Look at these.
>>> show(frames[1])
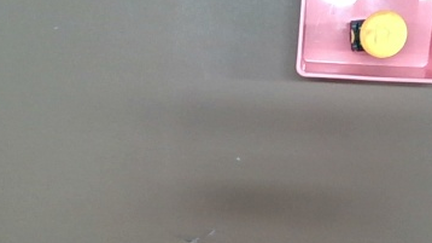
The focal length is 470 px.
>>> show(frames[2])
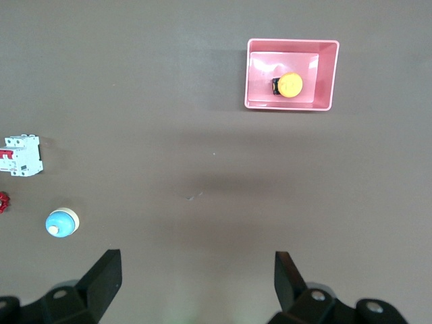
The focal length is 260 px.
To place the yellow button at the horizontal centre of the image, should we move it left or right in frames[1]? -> left
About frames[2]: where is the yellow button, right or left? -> right
